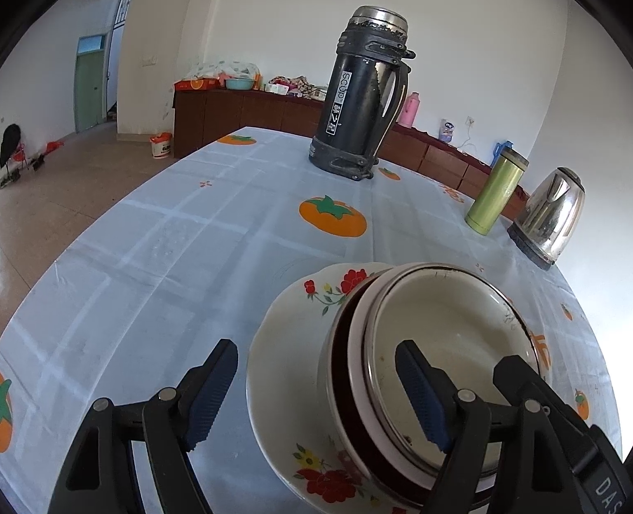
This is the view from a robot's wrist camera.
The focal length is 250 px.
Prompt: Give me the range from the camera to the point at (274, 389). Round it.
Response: 11 centimeters

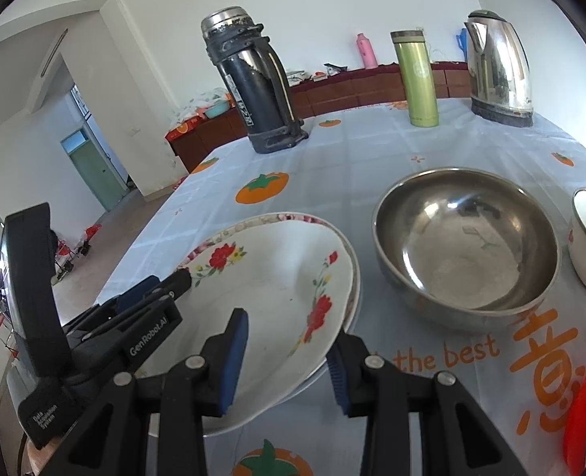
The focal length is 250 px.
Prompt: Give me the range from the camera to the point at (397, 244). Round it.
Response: 15 centimeters

